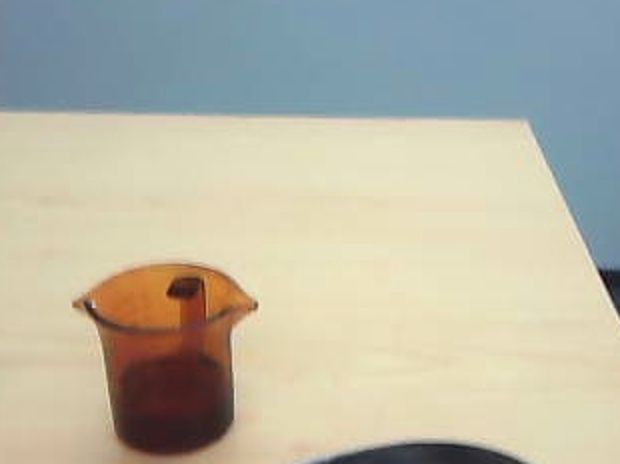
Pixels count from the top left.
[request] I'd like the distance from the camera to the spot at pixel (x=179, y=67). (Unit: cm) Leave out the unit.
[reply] 174
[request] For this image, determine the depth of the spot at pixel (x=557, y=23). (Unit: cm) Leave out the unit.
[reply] 172
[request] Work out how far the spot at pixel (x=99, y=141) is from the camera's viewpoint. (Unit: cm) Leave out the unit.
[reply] 70
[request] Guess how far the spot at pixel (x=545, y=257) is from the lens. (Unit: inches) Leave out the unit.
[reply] 20
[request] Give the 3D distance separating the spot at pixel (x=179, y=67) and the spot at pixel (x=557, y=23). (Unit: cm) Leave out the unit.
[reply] 71
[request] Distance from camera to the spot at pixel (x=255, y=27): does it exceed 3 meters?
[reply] no
